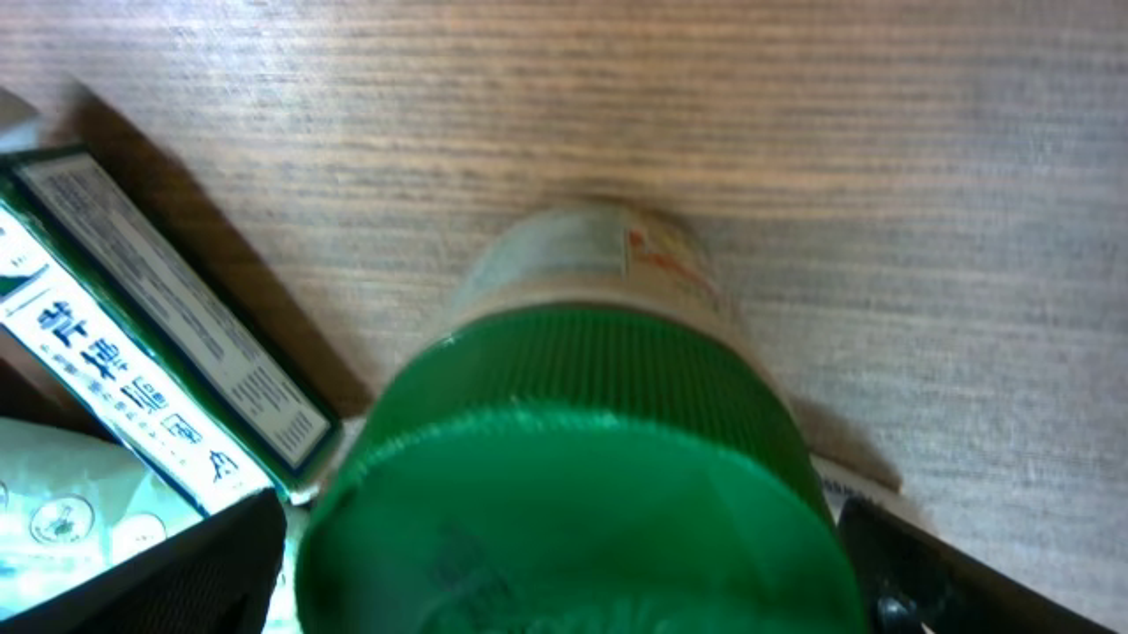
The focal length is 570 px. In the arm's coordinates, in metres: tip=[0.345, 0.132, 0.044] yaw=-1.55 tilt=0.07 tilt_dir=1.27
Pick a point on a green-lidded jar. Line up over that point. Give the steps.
Green-lidded jar: pixel (573, 493)
Spot straight below the gripper: (575, 362)
Offset right in the image ≈ 0.004 m
Offset up in the image ≈ 0.031 m, ignoring height (the point only appears below the landing spot because of the viewpoint)
Image right, in the arm's axes = (cos(yaw), sin(yaw)) = (cos(-1.55), sin(-1.55)) = (0.021, -1.000)
Image up, in the arm's axes = (-sin(yaw), cos(yaw)) = (1.000, 0.021)
Move = offset right * image right + offset up * image up = 0.004 * (0.021, -1.000) + 0.031 * (1.000, 0.021) = (0.031, -0.003) m
New position = tip + move = (0.345, 0.132) + (0.031, -0.003) = (0.376, 0.129) m
Distance to move = sqrt(0.031^2 + (-0.003)^2) = 0.031 m
Lined up already (within 0.02 m)? 0.031 >= 0.02, so no
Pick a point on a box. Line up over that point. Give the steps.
Box: pixel (111, 309)
Spot straight below the gripper: (575, 362)
Offset right in the image ≈ -0.098 m
Offset up in the image ≈ 0.023 m
Image right, in the arm's axes = (cos(yaw), sin(yaw)) = (cos(-1.55), sin(-1.55)) = (0.021, -1.000)
Image up, in the arm's axes = (-sin(yaw), cos(yaw)) = (1.000, 0.021)
Move = offset right * image right + offset up * image up = -0.098 * (0.021, -1.000) + 0.023 * (1.000, 0.021) = (0.021, 0.098) m
New position = tip + move = (0.345, 0.132) + (0.021, 0.098) = (0.366, 0.230) m
Distance to move = sqrt(0.021^2 + 0.098^2) = 0.100 m
Lined up already (within 0.02 m)? 0.100 >= 0.02, so no
